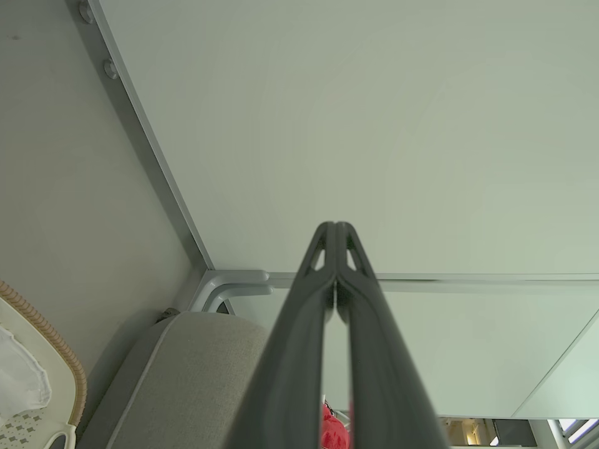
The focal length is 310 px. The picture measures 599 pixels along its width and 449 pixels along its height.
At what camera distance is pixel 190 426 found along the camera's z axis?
0.521 meters

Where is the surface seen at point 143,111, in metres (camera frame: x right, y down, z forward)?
(-0.321, -0.235, 0.658)

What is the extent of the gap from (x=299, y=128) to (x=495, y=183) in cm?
44.0

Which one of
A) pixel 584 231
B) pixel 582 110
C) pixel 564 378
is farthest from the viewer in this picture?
pixel 564 378

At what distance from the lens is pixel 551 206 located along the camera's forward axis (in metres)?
0.626

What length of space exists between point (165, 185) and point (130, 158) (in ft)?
0.315

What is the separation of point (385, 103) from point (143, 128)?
0.516m

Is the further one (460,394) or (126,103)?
(460,394)

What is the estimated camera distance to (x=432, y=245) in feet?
2.448

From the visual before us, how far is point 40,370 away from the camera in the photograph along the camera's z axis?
1.307ft

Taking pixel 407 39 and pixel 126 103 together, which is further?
pixel 126 103

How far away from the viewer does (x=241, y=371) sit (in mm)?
597

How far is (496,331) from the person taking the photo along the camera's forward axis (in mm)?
820

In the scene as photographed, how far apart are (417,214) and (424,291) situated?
219 millimetres

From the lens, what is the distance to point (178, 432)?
0.516 m

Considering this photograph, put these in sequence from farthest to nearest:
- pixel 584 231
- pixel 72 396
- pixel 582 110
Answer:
pixel 584 231 > pixel 582 110 > pixel 72 396

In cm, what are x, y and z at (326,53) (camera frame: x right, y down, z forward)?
(4.9, -30.8, 54.7)

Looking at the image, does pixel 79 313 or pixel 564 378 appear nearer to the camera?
pixel 79 313

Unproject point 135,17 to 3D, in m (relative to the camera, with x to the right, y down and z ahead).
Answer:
(-0.286, -0.363, 0.550)

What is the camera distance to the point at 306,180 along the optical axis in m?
0.700

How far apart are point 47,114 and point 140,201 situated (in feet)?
0.856

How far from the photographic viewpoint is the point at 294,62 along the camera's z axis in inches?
22.12

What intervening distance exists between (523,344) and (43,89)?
131.2 centimetres
